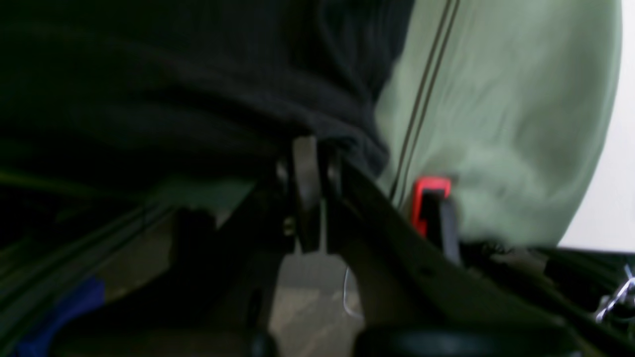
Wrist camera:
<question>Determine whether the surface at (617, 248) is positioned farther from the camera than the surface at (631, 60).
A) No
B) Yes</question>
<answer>B</answer>
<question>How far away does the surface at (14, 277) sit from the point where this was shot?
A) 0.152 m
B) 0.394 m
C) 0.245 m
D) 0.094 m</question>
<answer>C</answer>
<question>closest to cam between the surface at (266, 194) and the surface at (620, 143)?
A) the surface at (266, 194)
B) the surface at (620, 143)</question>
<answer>A</answer>
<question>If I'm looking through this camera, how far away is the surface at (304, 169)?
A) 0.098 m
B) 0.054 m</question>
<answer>A</answer>
